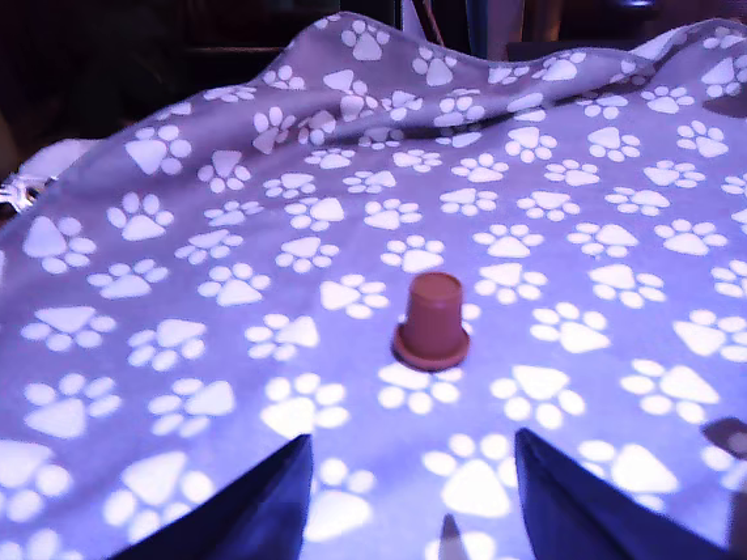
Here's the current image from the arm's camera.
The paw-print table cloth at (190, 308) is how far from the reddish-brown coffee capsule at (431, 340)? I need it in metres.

Close to 0.115 meters.

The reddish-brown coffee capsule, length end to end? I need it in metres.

0.038 meters, roughly.

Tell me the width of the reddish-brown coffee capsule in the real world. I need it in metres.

Around 0.024 meters across.

